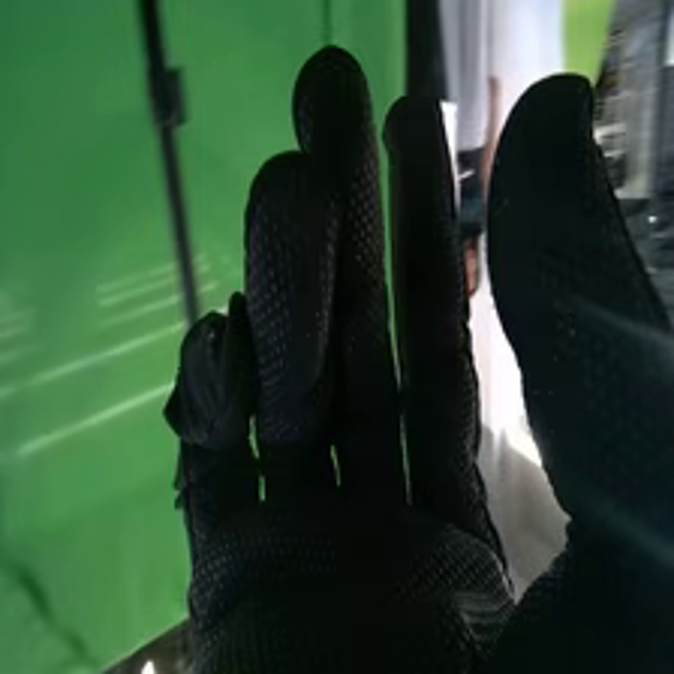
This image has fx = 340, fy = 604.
Roughly how far is the spot at pixel (x=109, y=61) from the spot at pixel (x=31, y=470) in the actual scene? Measure in inches. No need to be exact. Just the number. 29
What's the depth to the spot at pixel (x=278, y=73)? Measure in inches. No need to be exact. Just the number. 46
Tell me the distance from the viewpoint to the spot at pixel (x=109, y=61). Measure in inches. No need to be exact. Just the number. 38
